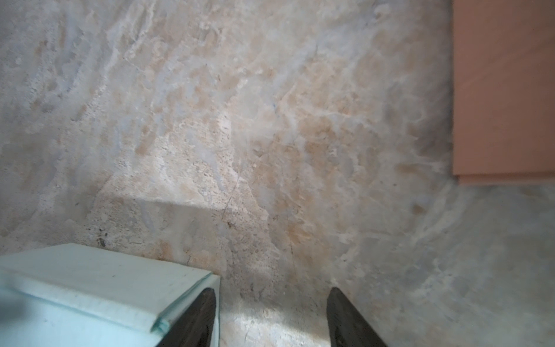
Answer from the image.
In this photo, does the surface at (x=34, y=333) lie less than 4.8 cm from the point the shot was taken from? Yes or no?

no

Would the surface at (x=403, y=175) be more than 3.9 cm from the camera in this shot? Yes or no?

yes

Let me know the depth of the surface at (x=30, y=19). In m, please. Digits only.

0.130

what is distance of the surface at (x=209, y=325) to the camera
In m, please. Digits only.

0.079

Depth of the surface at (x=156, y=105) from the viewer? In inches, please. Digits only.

4.5

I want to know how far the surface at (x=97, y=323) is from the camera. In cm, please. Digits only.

7.1

